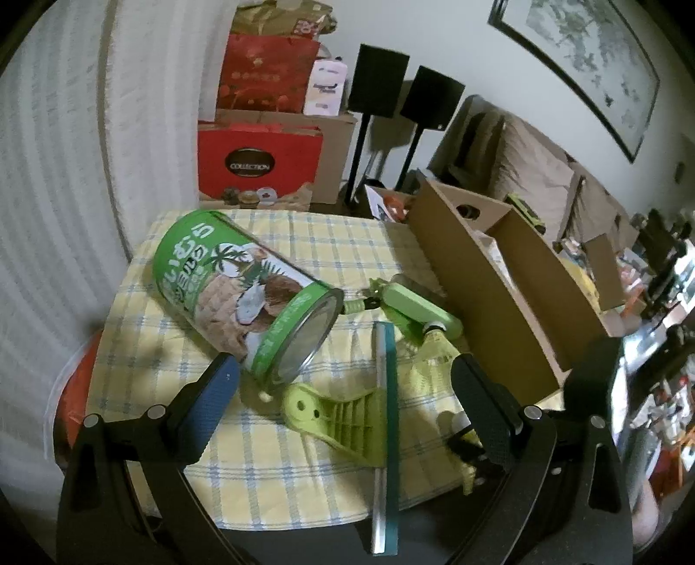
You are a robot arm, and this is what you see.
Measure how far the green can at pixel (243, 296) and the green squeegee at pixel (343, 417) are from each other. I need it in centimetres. 12.9
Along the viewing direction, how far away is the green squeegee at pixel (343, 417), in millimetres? 204
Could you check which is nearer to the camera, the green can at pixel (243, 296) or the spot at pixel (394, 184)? green can at pixel (243, 296)
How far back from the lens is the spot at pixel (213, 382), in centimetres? 8.2
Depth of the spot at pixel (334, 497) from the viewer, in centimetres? 15.6
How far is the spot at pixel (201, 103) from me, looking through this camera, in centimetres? 45.7
